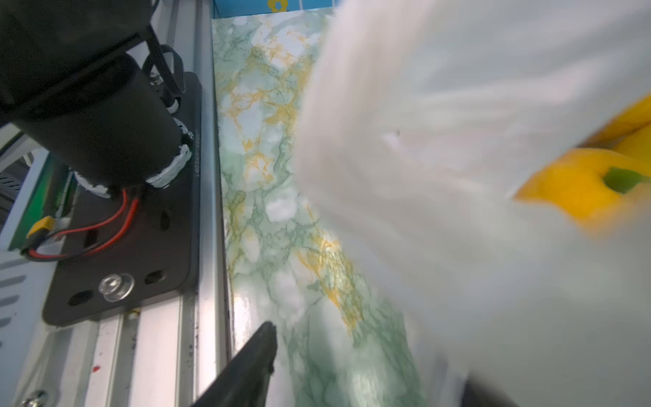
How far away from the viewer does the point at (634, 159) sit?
Roughly 120 millimeters.
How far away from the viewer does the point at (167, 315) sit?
Roughly 147 millimeters.
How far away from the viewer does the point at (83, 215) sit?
Roughly 169 millimeters.
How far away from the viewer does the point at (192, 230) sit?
Roughly 164 millimeters.
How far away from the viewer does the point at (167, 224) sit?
Roughly 165 millimeters.
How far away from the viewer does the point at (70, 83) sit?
Roughly 122 millimeters.
